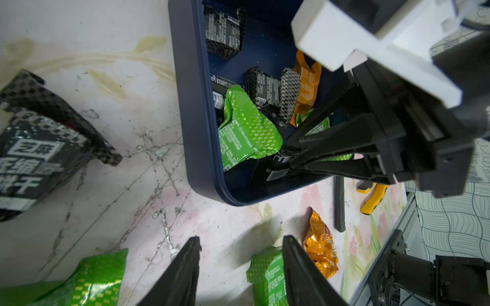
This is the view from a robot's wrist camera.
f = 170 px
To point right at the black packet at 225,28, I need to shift 1 cm left and 11 cm up.
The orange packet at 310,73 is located 21 cm from the end effector's fingertips.
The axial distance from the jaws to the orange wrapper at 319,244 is 8 cm.
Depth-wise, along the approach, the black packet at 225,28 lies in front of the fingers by 13 cm.
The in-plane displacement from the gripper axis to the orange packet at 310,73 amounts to 9 cm right and 7 cm up.
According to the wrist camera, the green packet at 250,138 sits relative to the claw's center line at 3 cm up.
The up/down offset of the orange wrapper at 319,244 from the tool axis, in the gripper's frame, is 11 cm down.
